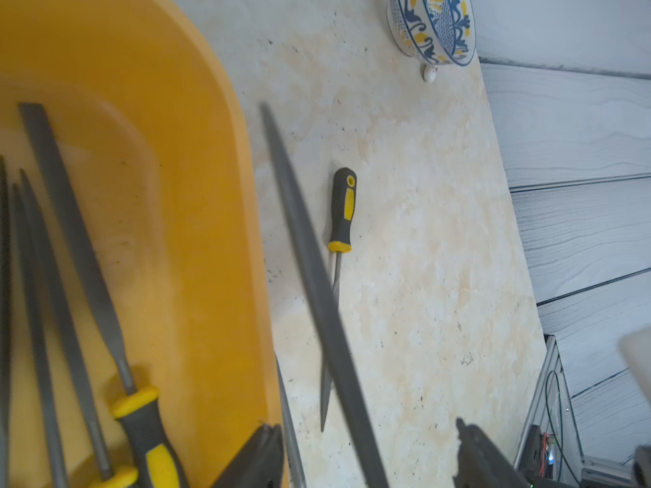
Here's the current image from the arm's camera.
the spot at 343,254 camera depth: 24.9 centimetres
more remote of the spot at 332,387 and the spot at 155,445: the spot at 332,387
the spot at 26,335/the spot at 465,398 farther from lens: the spot at 465,398
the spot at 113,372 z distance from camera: 14.1 centimetres
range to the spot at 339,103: 26.5 centimetres
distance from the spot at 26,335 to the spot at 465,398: 37.9 centimetres
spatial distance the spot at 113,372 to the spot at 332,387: 13.0 centimetres
